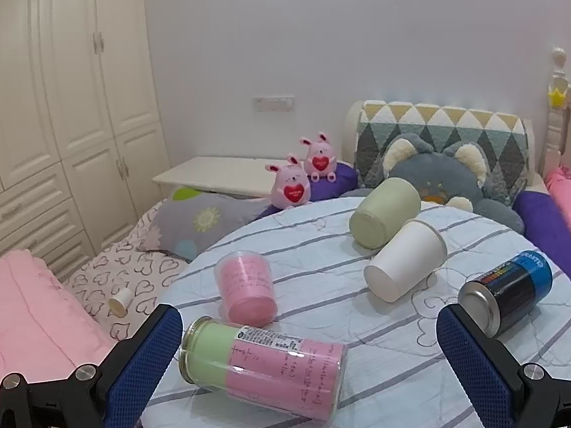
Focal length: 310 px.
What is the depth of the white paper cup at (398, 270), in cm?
36.3
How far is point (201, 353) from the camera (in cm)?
22.3
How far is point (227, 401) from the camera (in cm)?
23.6
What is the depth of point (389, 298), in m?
0.333
